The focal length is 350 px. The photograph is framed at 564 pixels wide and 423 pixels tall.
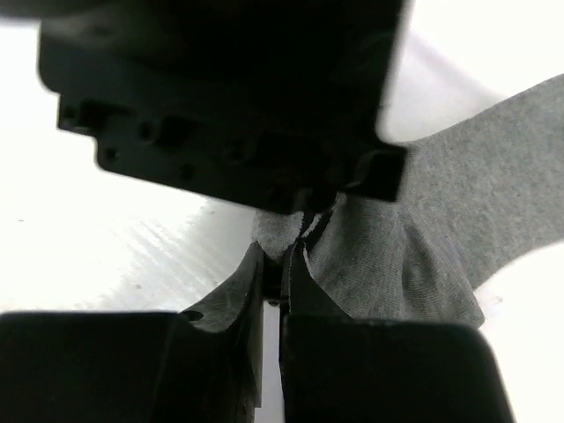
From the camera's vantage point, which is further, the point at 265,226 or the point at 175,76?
the point at 265,226

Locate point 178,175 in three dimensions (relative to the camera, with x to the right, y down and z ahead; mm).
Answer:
(-25, -8, 78)

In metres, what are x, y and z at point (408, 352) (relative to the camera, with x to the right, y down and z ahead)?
(0.011, 0.013, 0.031)

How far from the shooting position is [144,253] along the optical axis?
0.163m

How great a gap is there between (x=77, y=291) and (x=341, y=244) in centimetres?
12.3

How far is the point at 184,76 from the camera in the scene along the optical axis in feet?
0.212

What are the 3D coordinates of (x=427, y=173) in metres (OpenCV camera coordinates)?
(0.072, -0.019, 0.181)

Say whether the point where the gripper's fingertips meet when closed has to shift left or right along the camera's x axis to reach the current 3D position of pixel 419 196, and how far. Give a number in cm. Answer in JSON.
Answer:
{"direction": "right", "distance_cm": 7.2}

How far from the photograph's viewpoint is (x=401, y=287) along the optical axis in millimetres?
160

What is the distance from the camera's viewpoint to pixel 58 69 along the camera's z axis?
0.235 feet

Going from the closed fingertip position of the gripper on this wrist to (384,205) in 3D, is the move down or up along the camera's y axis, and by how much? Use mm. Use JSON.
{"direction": "up", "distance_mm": 20}

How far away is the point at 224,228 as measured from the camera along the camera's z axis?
6.62 inches

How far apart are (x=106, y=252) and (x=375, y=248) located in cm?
12.6

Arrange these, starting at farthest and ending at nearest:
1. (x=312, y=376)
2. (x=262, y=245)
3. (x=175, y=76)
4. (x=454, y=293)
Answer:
(x=454, y=293), (x=262, y=245), (x=175, y=76), (x=312, y=376)

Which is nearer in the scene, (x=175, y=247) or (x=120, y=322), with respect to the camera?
(x=120, y=322)

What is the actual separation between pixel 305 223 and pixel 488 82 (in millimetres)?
143

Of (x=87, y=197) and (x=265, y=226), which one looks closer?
(x=265, y=226)

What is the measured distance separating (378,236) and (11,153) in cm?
18.2

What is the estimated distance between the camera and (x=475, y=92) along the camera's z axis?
197 millimetres

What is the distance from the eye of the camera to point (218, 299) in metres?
0.087

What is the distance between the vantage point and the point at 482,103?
19.6cm

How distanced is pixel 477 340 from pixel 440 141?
0.174m

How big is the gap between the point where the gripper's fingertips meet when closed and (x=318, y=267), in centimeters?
2.4

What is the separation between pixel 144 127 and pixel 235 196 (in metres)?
0.024

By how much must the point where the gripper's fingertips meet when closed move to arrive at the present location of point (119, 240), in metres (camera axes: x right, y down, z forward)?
(-0.075, -0.004, 0.014)

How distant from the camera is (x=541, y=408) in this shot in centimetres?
16.2

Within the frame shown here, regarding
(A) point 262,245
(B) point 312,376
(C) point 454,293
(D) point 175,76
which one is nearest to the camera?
(B) point 312,376
